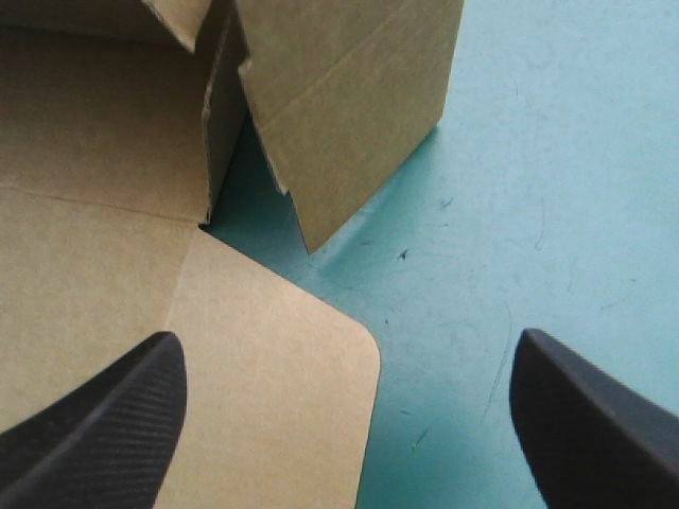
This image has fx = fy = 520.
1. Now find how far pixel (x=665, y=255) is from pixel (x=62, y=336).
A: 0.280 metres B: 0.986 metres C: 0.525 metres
A
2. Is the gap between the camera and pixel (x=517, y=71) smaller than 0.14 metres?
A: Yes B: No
B
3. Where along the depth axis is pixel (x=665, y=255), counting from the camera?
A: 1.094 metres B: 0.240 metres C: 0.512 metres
B
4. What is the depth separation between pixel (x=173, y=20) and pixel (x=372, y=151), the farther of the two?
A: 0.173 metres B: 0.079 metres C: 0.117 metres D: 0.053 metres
B
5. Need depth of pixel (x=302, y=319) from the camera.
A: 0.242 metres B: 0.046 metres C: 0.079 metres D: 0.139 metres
A
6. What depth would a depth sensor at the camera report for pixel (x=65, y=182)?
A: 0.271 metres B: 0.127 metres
A
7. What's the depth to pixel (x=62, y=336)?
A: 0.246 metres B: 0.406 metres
A
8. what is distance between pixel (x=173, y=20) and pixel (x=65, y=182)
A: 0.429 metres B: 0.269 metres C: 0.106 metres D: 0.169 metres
D
